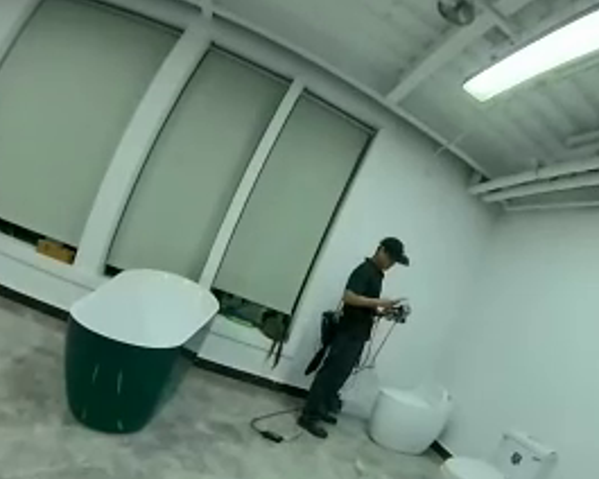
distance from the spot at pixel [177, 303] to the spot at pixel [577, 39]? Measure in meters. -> About 2.72 m.
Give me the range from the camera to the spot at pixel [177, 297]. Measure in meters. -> About 2.40 m.
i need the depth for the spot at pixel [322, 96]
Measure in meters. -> About 3.03 m.
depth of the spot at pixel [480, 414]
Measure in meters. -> About 2.19 m.
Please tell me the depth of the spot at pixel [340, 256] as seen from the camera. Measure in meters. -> About 2.96 m.
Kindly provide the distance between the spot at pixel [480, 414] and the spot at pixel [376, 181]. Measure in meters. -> About 2.21 m.
